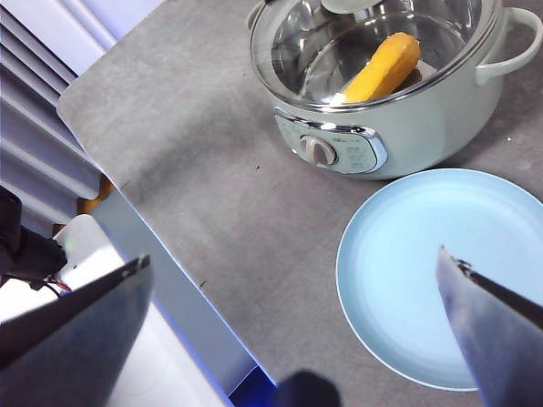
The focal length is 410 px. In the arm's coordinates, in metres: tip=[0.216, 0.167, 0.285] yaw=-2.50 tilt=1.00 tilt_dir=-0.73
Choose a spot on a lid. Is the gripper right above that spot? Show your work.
Lid: pixel (301, 42)
Where the gripper would land: (390, 394)
Gap right in the picture ≈ -0.048 m
Gap up in the picture ≈ 0.352 m
Picture right, in the arm's axes = (cos(yaw), sin(yaw)) = (cos(-2.50), sin(-2.50)) = (-0.801, -0.598)
Picture up, in the arm's axes = (-sin(yaw), cos(yaw)) = (0.598, -0.801)
Move = gap right × picture right + gap up × picture up = -0.048 × (-0.801, -0.598) + 0.352 × (0.598, -0.801) = (0.249, -0.253) m
Goal = tip + move = (0.216, 0.167) + (0.249, -0.253) = (0.465, -0.086) m
Length of the move = √(0.249² + (-0.253)²) = 0.355 m
Lined up (within 0.02 m)? 0.355 ≥ 0.02, so no
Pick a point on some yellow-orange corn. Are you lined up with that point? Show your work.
Yellow-orange corn: pixel (384, 66)
Where the gripper would land: (390, 394)
Gap right in the picture ≈ 0.039 m
Gap up in the picture ≈ 0.285 m
Picture right, in the arm's axes = (cos(yaw), sin(yaw)) = (cos(-2.50), sin(-2.50)) = (-0.801, -0.598)
Picture up, in the arm's axes = (-sin(yaw), cos(yaw)) = (0.598, -0.801)
Move = gap right × picture right + gap up × picture up = 0.039 × (-0.801, -0.598) + 0.285 × (0.598, -0.801) = (0.139, -0.252) m
Goal = tip + move = (0.216, 0.167) + (0.139, -0.252) = (0.355, -0.085) m
Length of the move = √(0.139² + (-0.252)²) = 0.288 m
Lined up (within 0.02 m)? 0.288 ≥ 0.02, so no
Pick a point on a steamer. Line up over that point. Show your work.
Steamer: pixel (429, 130)
Where the gripper would land: (390, 394)
Gap right in the picture ≈ 0.068 m
Gap up in the picture ≈ 0.199 m
Picture right, in the arm's axes = (cos(yaw), sin(yaw)) = (cos(-2.50), sin(-2.50)) = (-0.801, -0.598)
Picture up, in the arm's axes = (-sin(yaw), cos(yaw)) = (0.598, -0.801)
Move = gap right × picture right + gap up × picture up = 0.068 × (-0.801, -0.598) + 0.199 × (0.598, -0.801) = (0.065, -0.200) m
Goal = tip + move = (0.216, 0.167) + (0.065, -0.200) = (0.281, -0.033) m
Length of the move = √(0.065² + (-0.200)²) = 0.210 m
Already lined up (within 0.02 m)? 0.210 ≥ 0.02, so no
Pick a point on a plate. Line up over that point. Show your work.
Plate: pixel (410, 252)
Where the gripper would land: (390, 394)
Gap right in the picture ≈ 0.035 m
Gap up in the picture ≈ 0.122 m
Picture right, in the arm's axes = (cos(yaw), sin(yaw)) = (cos(-2.50), sin(-2.50)) = (-0.801, -0.598)
Picture up, in the arm's axes = (-sin(yaw), cos(yaw)) = (0.598, -0.801)
Move = gap right × picture right + gap up × picture up = 0.035 × (-0.801, -0.598) + 0.122 × (0.598, -0.801) = (0.045, -0.119) m
Goal = tip + move = (0.216, 0.167) + (0.045, -0.119) = (0.261, 0.048) m
Length of the move = √(0.045² + (-0.119)²) = 0.127 m
Already lined up (within 0.02 m)? 0.127 ≥ 0.02, so no
